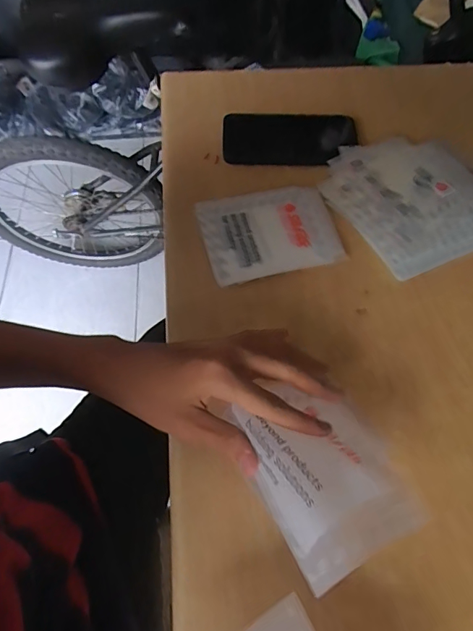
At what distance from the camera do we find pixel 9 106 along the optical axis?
58.65 inches

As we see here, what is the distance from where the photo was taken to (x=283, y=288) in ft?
1.271

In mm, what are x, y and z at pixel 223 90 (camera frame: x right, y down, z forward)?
(-16, -281, 519)

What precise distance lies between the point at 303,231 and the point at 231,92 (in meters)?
0.230

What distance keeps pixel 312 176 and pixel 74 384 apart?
1.053 feet

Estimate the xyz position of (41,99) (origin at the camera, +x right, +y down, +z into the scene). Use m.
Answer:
(-0.714, -0.791, 1.519)

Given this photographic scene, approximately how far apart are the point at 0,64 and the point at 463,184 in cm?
176.7

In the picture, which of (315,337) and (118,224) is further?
(118,224)

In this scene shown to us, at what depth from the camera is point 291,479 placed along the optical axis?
0.239 meters

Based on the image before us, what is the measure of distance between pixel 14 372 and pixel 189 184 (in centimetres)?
26.2

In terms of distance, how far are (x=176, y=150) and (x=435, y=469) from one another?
1.346 ft

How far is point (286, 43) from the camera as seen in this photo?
1.608 meters

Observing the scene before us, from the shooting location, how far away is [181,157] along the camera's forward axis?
0.470 meters

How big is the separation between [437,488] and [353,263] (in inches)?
8.14

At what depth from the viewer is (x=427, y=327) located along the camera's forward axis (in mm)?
378

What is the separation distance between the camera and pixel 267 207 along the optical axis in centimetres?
42.9

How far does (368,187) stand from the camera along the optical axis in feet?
1.431

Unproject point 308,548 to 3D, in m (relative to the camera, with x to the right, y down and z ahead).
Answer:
(0.041, 0.134, 0.239)

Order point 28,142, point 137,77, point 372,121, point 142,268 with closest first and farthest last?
point 372,121, point 28,142, point 142,268, point 137,77

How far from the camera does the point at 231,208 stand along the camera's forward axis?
1.402ft

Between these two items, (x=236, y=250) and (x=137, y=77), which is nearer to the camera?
(x=236, y=250)

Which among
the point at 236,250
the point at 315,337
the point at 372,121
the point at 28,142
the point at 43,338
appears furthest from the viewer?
the point at 28,142

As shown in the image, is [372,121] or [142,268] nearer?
[372,121]
